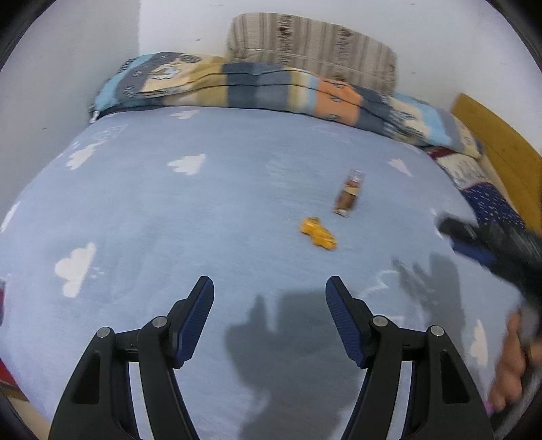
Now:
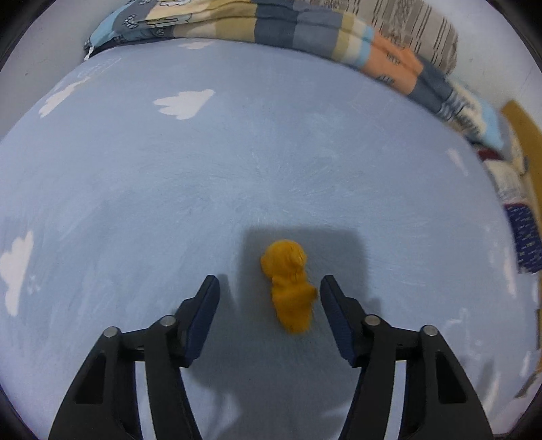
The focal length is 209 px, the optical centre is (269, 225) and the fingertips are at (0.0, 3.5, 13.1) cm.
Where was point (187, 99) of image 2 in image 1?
[190, 161]
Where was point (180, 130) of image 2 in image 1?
[189, 182]
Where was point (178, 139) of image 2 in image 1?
[190, 187]
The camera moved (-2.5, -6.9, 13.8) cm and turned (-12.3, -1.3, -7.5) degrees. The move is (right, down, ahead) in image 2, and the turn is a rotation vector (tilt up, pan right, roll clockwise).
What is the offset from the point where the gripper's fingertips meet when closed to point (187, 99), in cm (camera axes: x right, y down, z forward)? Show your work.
In image 1: (190, 161)
Lens distortion: too large to triangulate
Depth by eye ≈ 21.6 cm
Right of the camera ≈ -10.6 cm
Down from the camera ≈ -16.1 cm
From the fingertips = (right, down, depth) − fingertips = (-10.6, -16.1, 21.6) − (0.0, 3.5, 13.1) = (-10.6, -19.6, 8.5) cm
Between the fingers? no
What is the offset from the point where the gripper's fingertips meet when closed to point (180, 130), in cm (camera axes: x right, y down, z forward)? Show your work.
In image 1: (189, 182)
Lens distortion: too large to triangulate
Depth by eye ≈ 18.8 cm
Right of the camera ≈ -9.4 cm
Down from the camera ≈ -9.9 cm
From the fingertips = (right, down, depth) − fingertips = (-9.4, -9.9, 18.8) − (0.0, 3.5, 13.1) = (-9.4, -13.4, 5.7) cm
Between the fingers? no
